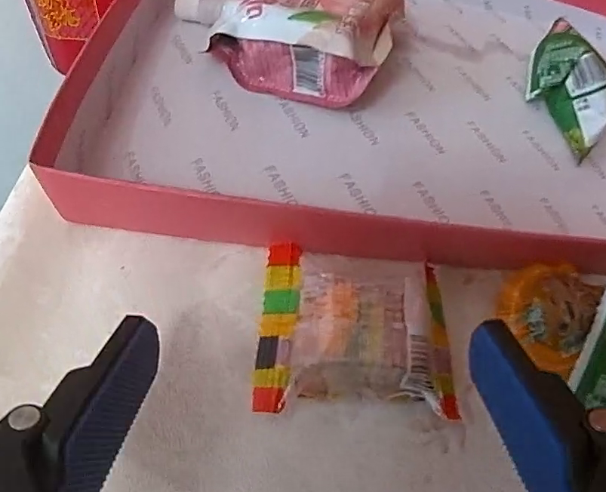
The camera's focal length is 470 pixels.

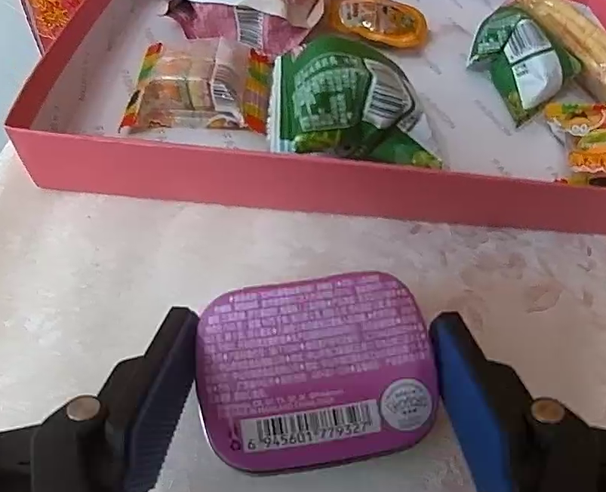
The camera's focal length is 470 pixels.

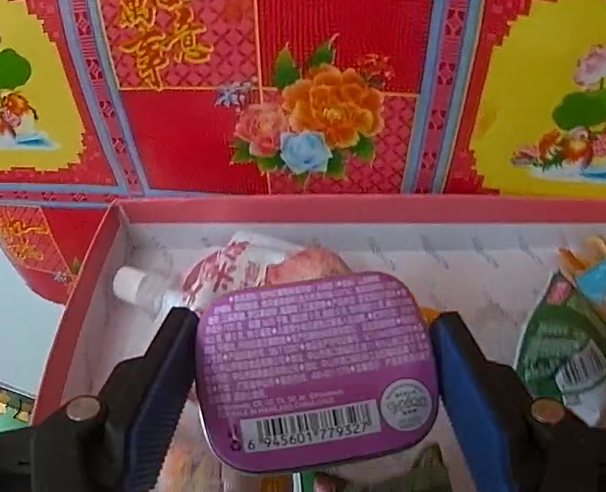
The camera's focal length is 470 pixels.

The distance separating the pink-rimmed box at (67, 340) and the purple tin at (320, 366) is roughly 0.112 metres.
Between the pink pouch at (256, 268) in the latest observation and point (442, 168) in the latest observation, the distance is 0.095 metres.
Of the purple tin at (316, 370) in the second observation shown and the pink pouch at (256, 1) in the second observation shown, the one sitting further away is the pink pouch.
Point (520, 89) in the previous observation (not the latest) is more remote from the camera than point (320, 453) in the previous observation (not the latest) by 0.078 metres.
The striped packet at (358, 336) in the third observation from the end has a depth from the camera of 0.116 metres.
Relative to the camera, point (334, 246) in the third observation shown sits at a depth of 0.221 metres.
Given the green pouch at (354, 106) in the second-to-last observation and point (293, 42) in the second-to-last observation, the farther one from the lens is point (293, 42) in the second-to-last observation.
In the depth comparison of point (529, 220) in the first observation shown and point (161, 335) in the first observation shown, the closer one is point (161, 335) in the first observation shown.
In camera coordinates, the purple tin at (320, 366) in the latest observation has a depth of 0.105 metres.
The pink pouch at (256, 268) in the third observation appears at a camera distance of 0.182 metres.
